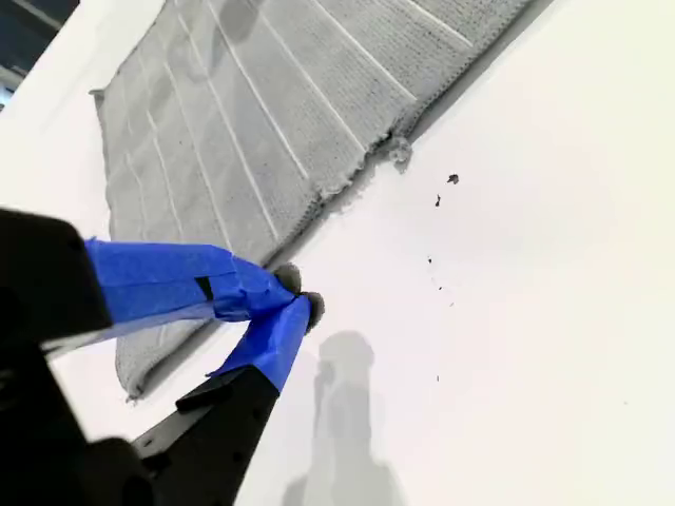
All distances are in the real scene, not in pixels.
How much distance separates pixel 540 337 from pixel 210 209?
6.76 inches

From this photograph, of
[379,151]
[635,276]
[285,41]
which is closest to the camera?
[635,276]

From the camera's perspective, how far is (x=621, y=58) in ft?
0.46

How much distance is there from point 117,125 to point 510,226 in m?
0.34

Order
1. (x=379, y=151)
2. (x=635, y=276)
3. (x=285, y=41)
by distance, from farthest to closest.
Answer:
(x=285, y=41) > (x=379, y=151) > (x=635, y=276)

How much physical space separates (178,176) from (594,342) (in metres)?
0.23

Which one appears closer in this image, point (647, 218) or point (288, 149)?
point (647, 218)

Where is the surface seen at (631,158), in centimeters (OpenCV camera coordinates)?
(7.8, -2.5, 12.9)

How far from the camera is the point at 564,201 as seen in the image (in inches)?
5.35

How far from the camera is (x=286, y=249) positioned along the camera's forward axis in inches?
7.82

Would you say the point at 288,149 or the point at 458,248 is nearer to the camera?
the point at 458,248

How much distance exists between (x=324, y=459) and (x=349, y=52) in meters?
0.17

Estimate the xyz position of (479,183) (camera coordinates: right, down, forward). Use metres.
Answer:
(0.045, -0.022, 0.155)

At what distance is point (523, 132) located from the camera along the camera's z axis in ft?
0.50

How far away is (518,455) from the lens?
12.0 centimetres

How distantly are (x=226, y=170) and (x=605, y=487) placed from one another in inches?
8.13

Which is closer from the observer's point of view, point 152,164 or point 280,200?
point 280,200

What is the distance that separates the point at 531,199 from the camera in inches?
5.60

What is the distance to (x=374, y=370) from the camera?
0.502ft

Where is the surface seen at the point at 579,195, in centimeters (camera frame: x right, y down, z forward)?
(6.7, -1.6, 13.4)

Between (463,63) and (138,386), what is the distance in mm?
198

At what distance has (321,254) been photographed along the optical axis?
0.19 meters

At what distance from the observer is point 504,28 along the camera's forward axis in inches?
6.65
